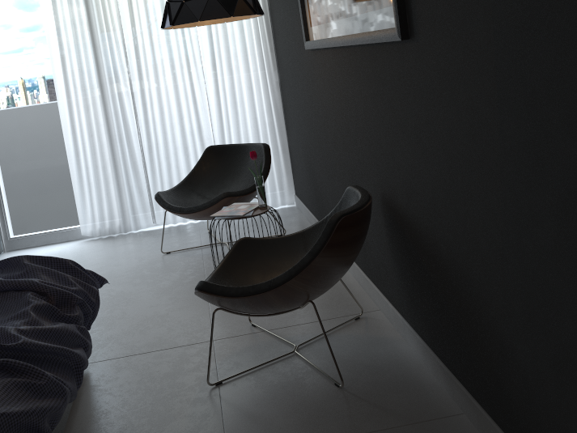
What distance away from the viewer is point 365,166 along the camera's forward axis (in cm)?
349

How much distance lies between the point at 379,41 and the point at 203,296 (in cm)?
127

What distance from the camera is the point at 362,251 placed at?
12.8ft

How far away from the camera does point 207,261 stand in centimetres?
495

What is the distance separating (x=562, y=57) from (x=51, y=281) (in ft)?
7.13

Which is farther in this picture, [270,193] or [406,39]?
[270,193]

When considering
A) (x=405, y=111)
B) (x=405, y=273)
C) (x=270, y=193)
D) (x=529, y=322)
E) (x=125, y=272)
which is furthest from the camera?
(x=270, y=193)

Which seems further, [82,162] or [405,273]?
[82,162]

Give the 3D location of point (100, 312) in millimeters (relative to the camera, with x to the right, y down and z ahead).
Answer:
(-1094, 557, 4208)

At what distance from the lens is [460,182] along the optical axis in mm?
2280

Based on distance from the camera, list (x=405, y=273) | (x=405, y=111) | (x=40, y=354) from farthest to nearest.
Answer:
(x=405, y=273) > (x=405, y=111) > (x=40, y=354)

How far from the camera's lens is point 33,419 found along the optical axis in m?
2.12

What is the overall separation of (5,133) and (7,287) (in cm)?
350

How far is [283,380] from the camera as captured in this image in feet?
10.1

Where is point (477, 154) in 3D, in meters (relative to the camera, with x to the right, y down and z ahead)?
(0.55, -0.18, 2.10)

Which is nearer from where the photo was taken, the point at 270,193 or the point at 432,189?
the point at 432,189

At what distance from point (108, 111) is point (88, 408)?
3.30 meters

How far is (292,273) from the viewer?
2850mm

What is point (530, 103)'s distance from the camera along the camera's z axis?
1.72m

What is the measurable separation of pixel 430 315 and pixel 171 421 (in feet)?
3.59

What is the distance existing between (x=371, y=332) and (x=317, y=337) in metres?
0.25

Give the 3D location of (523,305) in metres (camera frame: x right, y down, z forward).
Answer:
(0.64, 0.24, 1.99)

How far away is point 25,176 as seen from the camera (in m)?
5.97
